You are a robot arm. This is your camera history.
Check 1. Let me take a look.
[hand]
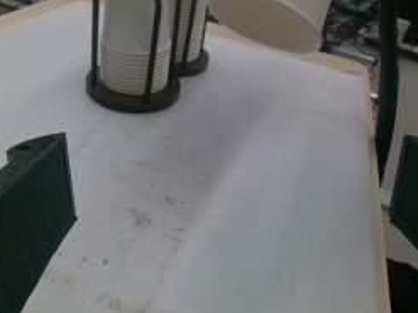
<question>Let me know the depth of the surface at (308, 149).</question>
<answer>38.7 cm</answer>
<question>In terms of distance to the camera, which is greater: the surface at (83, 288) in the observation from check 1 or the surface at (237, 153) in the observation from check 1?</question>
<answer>the surface at (237, 153) in the observation from check 1</answer>
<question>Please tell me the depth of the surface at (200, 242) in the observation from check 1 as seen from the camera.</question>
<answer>26.6 cm</answer>
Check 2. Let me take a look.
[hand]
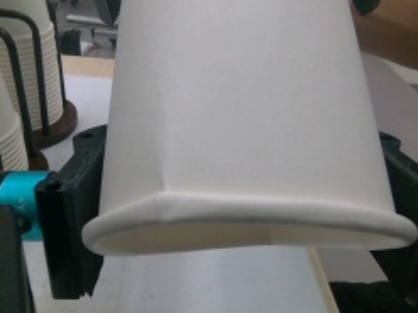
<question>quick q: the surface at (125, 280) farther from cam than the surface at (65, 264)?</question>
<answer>yes</answer>
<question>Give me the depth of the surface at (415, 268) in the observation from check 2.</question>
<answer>8.4 cm</answer>
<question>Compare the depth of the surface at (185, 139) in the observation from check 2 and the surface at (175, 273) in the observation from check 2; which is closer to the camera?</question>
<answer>the surface at (185, 139) in the observation from check 2</answer>
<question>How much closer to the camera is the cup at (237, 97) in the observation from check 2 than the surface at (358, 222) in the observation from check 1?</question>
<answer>24.3 cm</answer>
